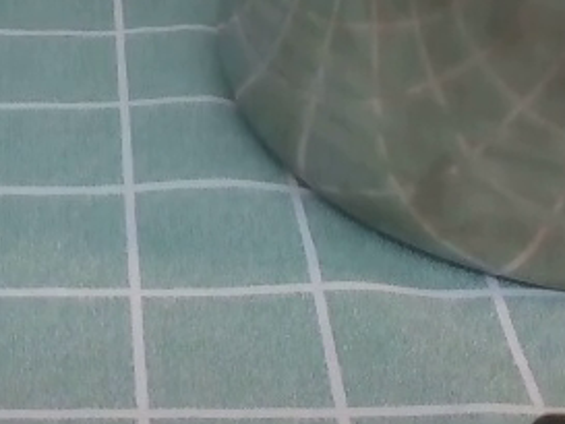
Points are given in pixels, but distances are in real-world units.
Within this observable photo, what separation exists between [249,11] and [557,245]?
0.366 feet

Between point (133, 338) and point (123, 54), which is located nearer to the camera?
point (133, 338)

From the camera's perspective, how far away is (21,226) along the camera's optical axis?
359 millimetres

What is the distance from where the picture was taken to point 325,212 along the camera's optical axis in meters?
0.38

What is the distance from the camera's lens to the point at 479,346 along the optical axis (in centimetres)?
34.5

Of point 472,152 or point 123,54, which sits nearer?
point 472,152

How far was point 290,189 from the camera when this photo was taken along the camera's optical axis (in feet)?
1.26

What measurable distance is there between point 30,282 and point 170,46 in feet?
0.41

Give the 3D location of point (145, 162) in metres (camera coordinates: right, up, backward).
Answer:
(-0.042, 0.015, -0.387)

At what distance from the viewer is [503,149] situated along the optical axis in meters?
0.33

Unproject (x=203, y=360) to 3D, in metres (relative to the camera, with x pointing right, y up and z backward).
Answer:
(-0.021, -0.039, -0.328)

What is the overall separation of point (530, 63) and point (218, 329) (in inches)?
4.15

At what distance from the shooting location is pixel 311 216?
377 mm

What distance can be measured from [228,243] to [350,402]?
65 millimetres

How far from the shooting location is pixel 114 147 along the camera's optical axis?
1.284ft

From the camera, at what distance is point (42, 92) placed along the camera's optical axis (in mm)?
409

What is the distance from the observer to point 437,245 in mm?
362

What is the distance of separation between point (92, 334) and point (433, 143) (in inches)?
4.11

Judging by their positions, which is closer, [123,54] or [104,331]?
[104,331]

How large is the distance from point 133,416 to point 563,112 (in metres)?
0.13

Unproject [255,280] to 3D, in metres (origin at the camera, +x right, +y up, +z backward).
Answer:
(-0.008, -0.019, -0.353)
